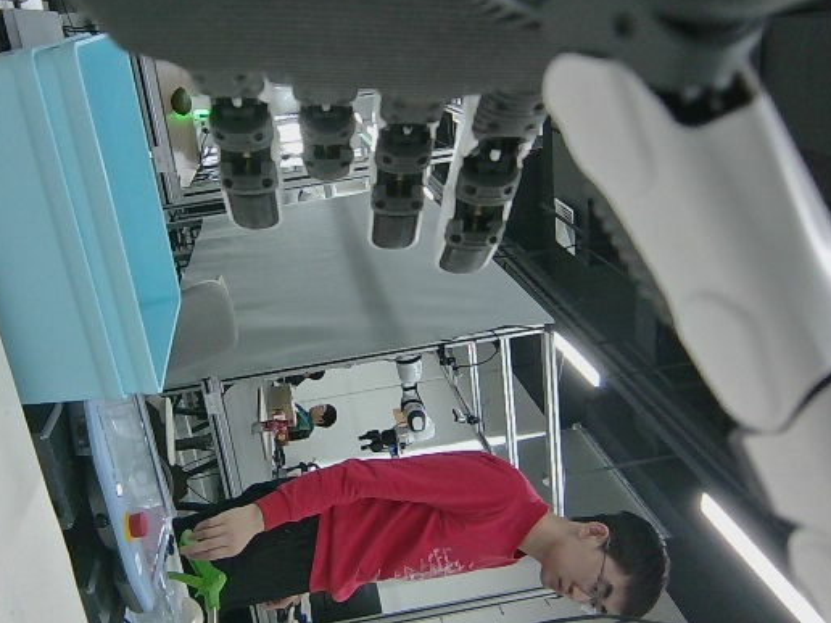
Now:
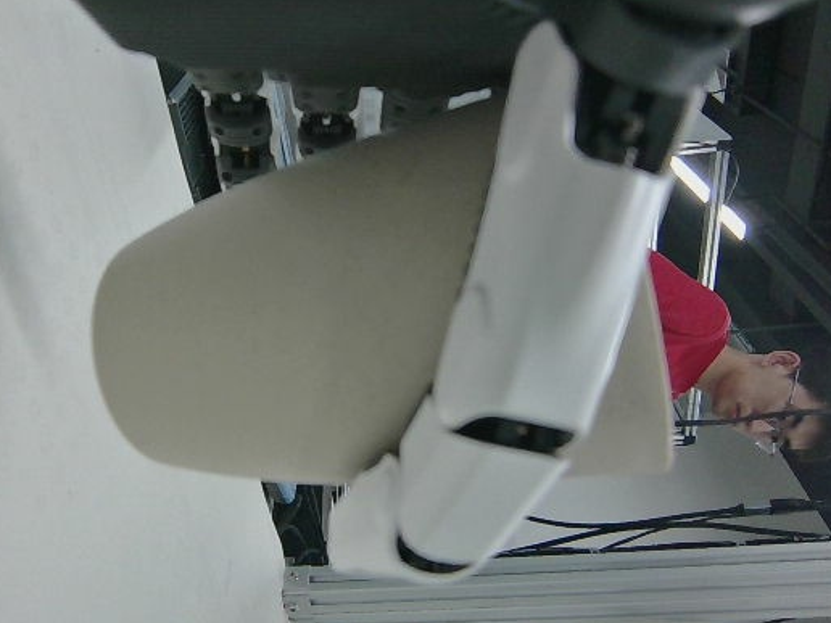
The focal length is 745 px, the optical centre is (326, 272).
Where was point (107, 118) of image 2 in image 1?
out of view
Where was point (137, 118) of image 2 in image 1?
[15, 492]
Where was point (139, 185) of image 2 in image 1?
[16, 544]
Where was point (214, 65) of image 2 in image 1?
on the gripper
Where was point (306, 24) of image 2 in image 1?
on the gripper
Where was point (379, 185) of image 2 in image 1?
out of view
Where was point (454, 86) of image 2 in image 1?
on the gripper
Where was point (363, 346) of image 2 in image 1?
out of view
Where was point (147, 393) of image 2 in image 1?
out of view
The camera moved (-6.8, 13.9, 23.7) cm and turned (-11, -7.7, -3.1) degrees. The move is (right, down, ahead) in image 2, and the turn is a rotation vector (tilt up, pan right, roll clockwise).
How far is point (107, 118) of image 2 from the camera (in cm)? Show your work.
In image 1: out of view, so can't triangulate
Depth by eye ≈ 39.6 cm
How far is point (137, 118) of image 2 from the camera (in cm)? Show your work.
In image 1: (15, 492)
Lens distortion: small
With the camera's turn undone = (15, 492) rotated by (11, 7.7, 3.1) degrees = (129, 324)
Shift in y = 324 − 118 = 206 px
Pixels from centre = 324 − 272 = 52 px
Depth = (focal length × move down − pixels from centre × move ahead) / shift = (745 × 13.9 − 52 × 23.7) / 206 = (10355.5 − 1232.4) / 206 = 9123.1 / 206 = 44.3 cm
